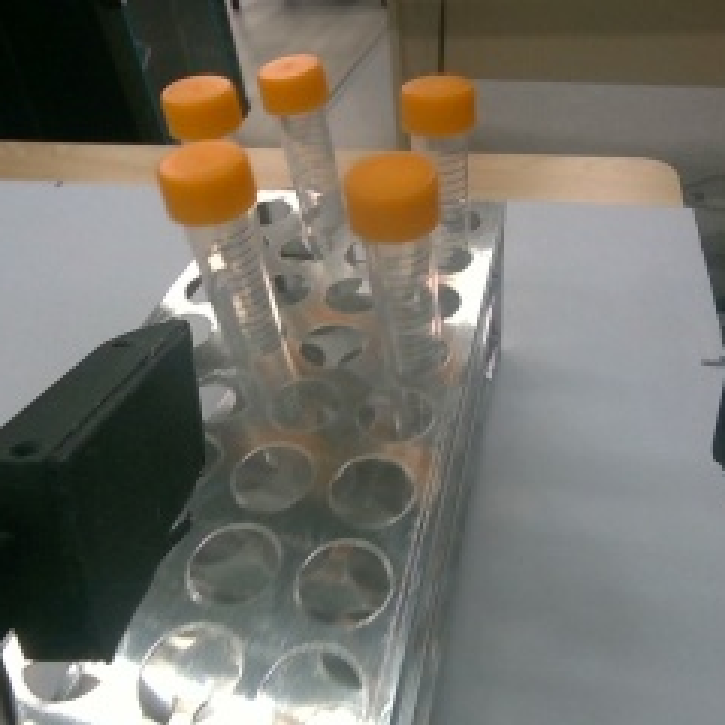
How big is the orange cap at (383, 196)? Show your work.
Actual span ≈ 1.9 cm
Edges: (345, 196), (436, 196)
Span in pixels = 436 − 345 = 91 px
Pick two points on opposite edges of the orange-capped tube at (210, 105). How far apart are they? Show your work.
Actual span ≈ 2.0 cm
Edges: (165, 111), (237, 103)
Span in pixels = √((237 − 165)² + (111 − 103)²) = 72 px
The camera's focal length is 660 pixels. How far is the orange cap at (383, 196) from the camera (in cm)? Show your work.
Depth = focal length × actual span / span in pixels = 660 × 1.9 / 91 = 13.8 cm
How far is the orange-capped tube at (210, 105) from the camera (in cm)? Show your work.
Depth = focal length × actual span / span in pixels = 660 × 2.0 / 72 = 18.3 cm
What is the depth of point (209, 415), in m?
0.17
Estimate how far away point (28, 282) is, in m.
0.35
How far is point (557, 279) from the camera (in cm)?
32.7
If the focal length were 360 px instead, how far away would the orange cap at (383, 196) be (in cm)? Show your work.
Depth = focal length × actual span / span in pixels = 360 × 1.9 / 91 = 7.5 cm
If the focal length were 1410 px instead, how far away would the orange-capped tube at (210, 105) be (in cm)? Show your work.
Depth = focal length × actual span / span in pixels = 1410 × 2.0 / 72 = 39.2 cm
